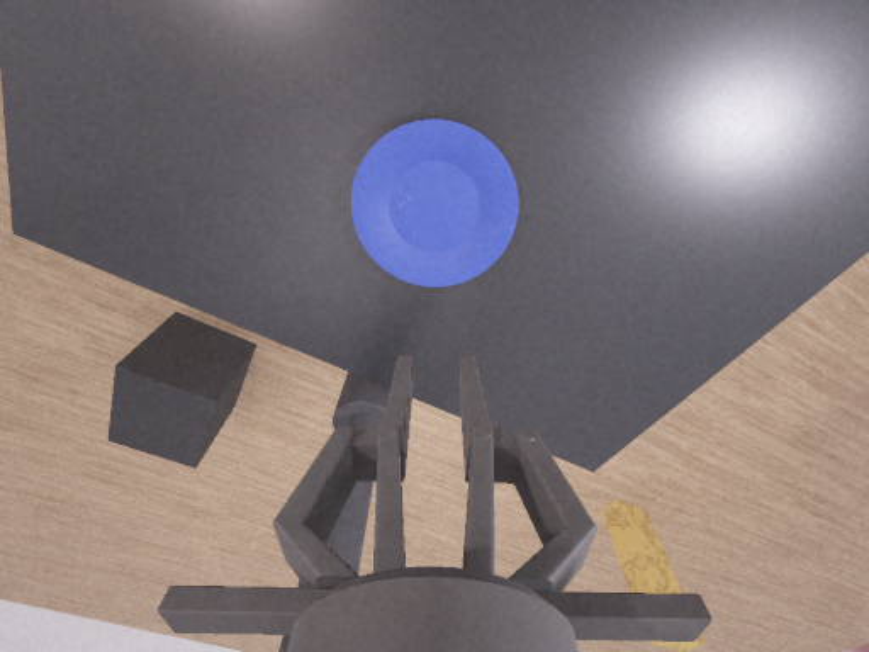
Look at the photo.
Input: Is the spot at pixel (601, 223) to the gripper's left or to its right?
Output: right
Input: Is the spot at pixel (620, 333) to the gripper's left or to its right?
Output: right
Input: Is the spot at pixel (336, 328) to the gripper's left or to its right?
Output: left
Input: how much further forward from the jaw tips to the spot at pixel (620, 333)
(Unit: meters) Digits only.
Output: 0.260
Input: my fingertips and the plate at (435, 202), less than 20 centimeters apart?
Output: No
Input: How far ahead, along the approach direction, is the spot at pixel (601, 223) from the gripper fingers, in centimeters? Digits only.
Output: 25.7
